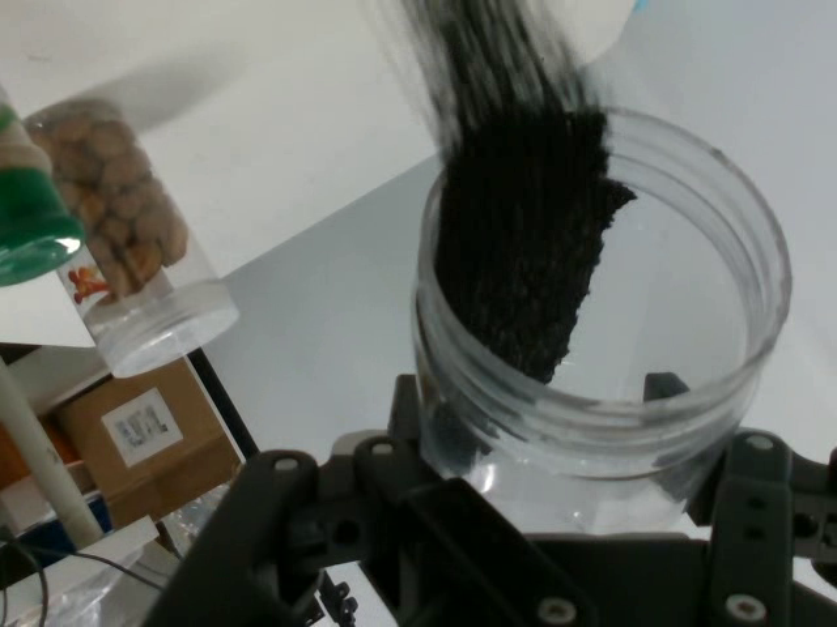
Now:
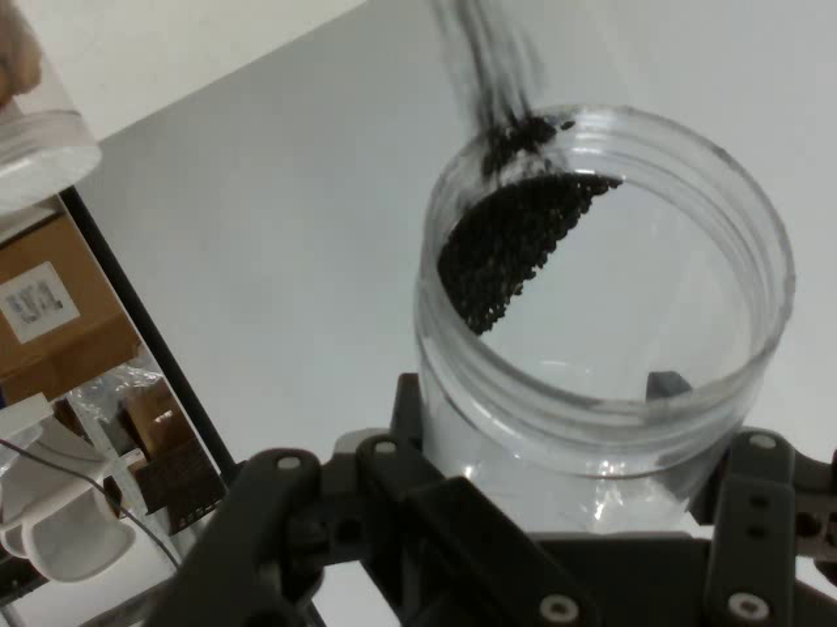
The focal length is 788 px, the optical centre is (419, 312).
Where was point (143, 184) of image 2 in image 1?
[244, 314]
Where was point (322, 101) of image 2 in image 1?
[408, 230]
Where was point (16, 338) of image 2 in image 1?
[123, 462]
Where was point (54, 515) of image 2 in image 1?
out of view
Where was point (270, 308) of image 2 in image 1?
[362, 427]
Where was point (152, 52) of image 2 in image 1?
[263, 206]
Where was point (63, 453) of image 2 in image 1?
[158, 572]
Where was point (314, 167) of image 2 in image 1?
[402, 291]
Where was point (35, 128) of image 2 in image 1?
[186, 298]
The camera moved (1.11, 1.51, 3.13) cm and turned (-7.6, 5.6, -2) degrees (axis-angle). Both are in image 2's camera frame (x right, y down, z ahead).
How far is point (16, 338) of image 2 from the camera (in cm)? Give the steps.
Same point in image 1: (123, 462)
Lens distortion: small
Without the rotation = (123, 462) rotated by (7.6, -5.6, 2) degrees = (33, 348)
Parallax in x = 33 - 16 = 17 px
Pixels from centre = 33 - 419 = -386 px
Depth = (focal length * move right - pixels from centre * move ahead) / parallax = (788 * 1.11 - (-386) * 3.13) / 17 = (874.68 - (-1208.18)) / 17 = 2082.86 / 17 = 122.5 cm
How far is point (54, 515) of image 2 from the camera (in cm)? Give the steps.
Same point in image 1: out of view, so can't triangulate
Depth ~ 224.3 cm
